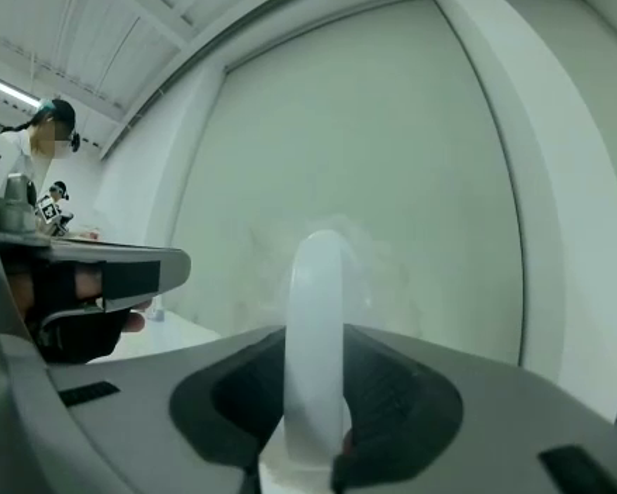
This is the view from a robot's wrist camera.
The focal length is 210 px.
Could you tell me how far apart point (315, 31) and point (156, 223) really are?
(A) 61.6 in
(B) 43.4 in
(A) 61.6 in
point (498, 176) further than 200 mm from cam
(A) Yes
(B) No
(A) Yes
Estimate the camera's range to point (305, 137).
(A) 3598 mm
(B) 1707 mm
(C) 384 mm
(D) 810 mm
(D) 810 mm
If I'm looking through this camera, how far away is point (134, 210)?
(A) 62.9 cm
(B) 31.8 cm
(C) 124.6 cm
(C) 124.6 cm
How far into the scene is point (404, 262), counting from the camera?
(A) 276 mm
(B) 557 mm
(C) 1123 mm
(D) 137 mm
(B) 557 mm
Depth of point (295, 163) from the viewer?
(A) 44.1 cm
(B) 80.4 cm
(B) 80.4 cm
